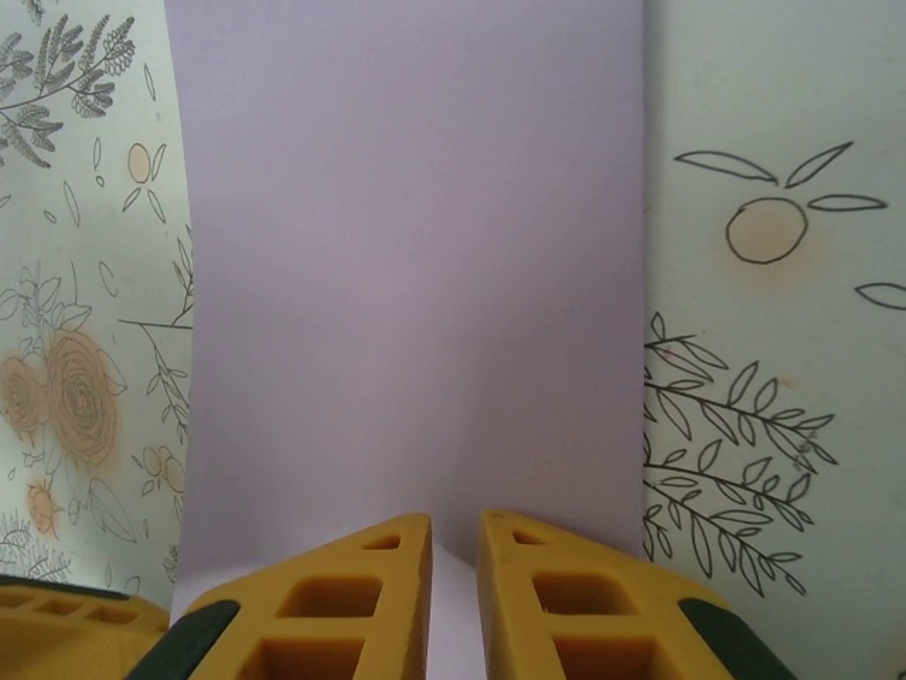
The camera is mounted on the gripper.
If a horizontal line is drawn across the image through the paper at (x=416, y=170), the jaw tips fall below it.
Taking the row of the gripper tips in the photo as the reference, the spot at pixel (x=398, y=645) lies below it.
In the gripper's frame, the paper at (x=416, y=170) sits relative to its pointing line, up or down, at 2.2 in up.
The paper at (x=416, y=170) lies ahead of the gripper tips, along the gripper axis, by 1.0 in.
